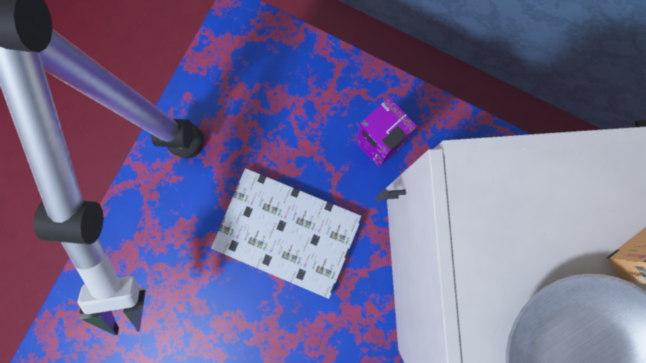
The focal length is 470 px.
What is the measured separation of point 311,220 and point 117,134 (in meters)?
1.00

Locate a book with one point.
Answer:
(287, 232)

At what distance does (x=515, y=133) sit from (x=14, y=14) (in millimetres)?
850

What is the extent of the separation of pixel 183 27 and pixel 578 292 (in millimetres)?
1540

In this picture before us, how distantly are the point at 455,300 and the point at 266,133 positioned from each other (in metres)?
0.60

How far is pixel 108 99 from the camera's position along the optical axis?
62.4 cm

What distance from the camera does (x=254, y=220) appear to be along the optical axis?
92.5cm

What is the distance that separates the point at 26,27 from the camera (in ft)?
1.42

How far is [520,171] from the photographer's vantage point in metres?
0.47

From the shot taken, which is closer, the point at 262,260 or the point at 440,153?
the point at 440,153

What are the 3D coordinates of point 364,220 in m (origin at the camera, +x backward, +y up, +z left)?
(-0.948, -0.078, -0.083)

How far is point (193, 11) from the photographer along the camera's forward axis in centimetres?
165.0

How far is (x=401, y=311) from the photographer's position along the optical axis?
815 millimetres

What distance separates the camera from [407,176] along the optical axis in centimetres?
64.0

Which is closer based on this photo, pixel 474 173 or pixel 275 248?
pixel 474 173

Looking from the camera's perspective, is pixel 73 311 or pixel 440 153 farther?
pixel 73 311

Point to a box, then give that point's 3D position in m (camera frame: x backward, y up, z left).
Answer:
(384, 132), at (-0.770, 0.080, -0.100)

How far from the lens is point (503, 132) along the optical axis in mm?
953

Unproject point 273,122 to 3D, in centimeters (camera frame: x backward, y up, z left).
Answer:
(-97.5, 12.2, 10.1)
